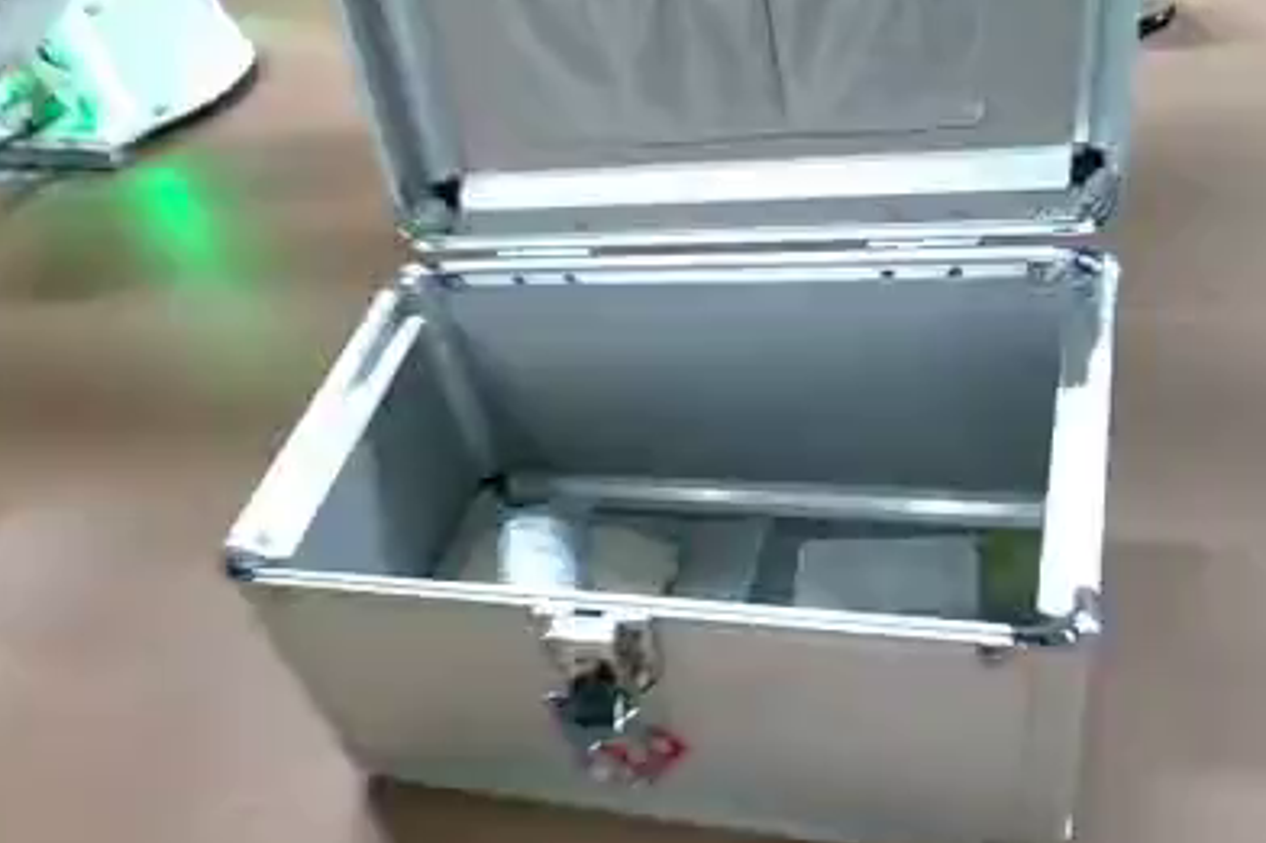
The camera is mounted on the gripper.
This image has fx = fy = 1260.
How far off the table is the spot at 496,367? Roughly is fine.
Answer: ~3 inches
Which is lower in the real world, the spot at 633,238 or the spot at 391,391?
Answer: The spot at 391,391
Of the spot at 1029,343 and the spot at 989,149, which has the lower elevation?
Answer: The spot at 1029,343
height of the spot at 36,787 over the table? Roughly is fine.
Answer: ~0 inches
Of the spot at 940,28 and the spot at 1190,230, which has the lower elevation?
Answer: The spot at 1190,230
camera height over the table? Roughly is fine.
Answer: ~15 inches
